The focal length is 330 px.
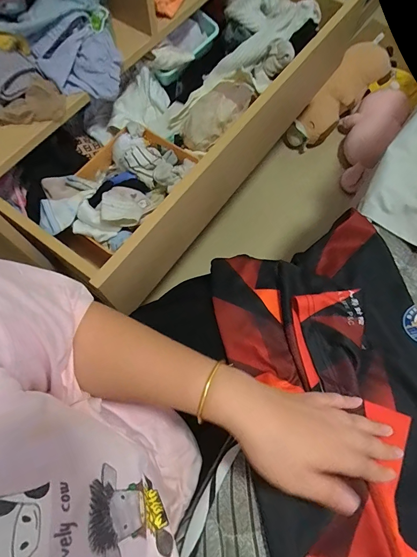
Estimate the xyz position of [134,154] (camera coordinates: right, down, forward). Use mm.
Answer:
(-131, -218, 583)

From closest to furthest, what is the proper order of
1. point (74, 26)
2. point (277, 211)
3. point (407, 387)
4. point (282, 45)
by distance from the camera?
point (407, 387)
point (74, 26)
point (282, 45)
point (277, 211)

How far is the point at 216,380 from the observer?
12.25 inches

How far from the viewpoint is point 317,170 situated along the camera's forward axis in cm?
116.4

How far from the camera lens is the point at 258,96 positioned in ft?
1.955

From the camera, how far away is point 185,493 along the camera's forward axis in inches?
15.08

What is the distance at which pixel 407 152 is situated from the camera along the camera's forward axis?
509 millimetres

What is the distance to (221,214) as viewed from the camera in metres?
1.096

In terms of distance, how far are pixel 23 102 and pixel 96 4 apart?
0.237 m

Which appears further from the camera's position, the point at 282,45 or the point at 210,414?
the point at 282,45

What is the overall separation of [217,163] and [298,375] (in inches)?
14.33

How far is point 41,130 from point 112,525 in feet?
1.844

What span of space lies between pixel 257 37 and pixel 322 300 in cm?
58.9

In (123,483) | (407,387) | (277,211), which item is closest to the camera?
(123,483)

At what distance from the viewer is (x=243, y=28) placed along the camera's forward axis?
2.295ft

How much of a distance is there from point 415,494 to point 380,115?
108.4 cm

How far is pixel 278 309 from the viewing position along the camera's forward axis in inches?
17.11

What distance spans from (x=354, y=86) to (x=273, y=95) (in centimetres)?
71.1

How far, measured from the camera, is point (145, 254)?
0.522 m

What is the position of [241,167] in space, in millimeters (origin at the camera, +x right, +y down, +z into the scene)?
(67, -223, 664)

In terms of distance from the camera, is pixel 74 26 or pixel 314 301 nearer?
pixel 314 301

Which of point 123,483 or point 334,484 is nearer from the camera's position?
point 123,483

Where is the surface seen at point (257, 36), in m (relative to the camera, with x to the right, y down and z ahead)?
(0.102, -0.501, 0.687)
